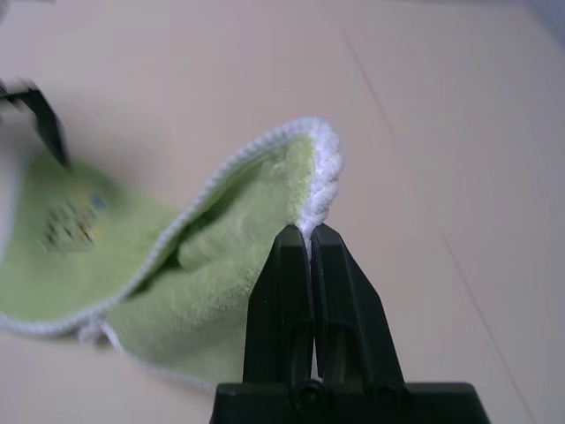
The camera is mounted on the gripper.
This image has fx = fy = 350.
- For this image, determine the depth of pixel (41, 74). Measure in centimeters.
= 39.7
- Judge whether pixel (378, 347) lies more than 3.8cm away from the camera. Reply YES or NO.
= YES
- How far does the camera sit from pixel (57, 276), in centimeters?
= 31.7
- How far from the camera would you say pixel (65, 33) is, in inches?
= 17.0
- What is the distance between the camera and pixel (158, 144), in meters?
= 0.392
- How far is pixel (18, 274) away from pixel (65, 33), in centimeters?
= 30.8
